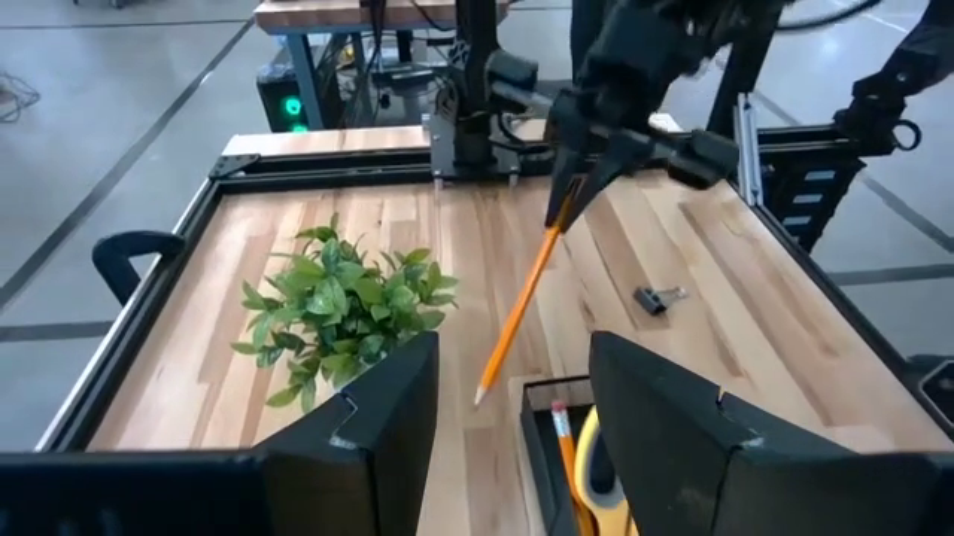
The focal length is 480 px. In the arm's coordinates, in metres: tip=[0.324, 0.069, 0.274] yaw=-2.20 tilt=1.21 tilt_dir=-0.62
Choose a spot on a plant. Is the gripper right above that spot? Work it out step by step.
Plant: at (362, 320)
Spot straight below the gripper: below the picture
Gap right in the picture ≈ -0.106 m
Gap up in the picture ≈ 0.184 m
Picture right, in the arm's axes = (cos(yaw), sin(yaw)) = (cos(-2.20), sin(-2.20)) = (-0.589, -0.808)
Picture up, in the arm's axes = (-sin(yaw), cos(yaw)) = (0.808, -0.589)
Move = gap right × picture right + gap up × picture up = -0.106 × (-0.589, -0.808) + 0.184 × (0.808, -0.589) = (0.211, -0.023) m
Target = tip + move = (0.324, 0.069) + (0.211, -0.023) = (0.535, 0.046) m
Distance to move = √(0.211² + (-0.023)²) = 0.212 m
Lined up (within 0.02 m)? 0.212 ≥ 0.02, so no
